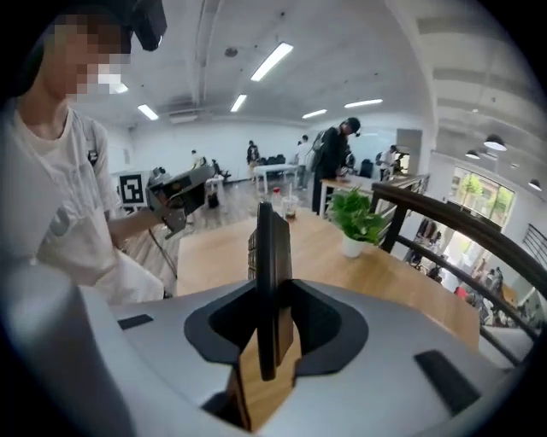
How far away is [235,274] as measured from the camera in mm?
423

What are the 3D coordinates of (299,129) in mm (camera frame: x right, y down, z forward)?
(1197, -4389, 5763)

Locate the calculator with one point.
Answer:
(271,247)

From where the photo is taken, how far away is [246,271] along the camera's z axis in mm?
435

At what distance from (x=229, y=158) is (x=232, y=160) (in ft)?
0.489

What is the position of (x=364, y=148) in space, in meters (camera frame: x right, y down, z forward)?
(3.435, -2.609, 4.108)

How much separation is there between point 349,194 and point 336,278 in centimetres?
30.4

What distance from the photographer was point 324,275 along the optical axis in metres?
0.416

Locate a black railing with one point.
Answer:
(450,217)

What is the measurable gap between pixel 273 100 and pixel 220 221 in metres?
5.047

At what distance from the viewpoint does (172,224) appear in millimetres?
229

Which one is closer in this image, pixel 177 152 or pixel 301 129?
pixel 177 152

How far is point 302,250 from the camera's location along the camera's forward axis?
0.536 m

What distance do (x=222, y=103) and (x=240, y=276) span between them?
5.401 m

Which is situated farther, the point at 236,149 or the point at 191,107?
the point at 236,149

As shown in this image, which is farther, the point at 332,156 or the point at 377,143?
the point at 377,143

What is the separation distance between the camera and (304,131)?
5903 millimetres

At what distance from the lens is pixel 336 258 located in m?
0.485

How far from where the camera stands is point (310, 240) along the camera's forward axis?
597 millimetres
